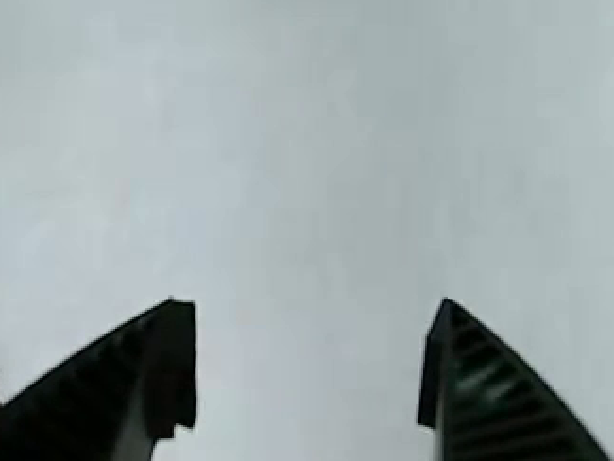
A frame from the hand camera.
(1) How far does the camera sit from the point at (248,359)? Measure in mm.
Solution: Approximately 242 mm.
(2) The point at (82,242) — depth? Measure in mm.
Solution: Approximately 246 mm.
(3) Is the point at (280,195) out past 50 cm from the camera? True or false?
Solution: False.
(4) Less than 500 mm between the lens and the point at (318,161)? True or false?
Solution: True.
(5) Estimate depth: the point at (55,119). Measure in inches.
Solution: Approximately 10 in.
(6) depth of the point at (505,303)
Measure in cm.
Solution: Approximately 24 cm.
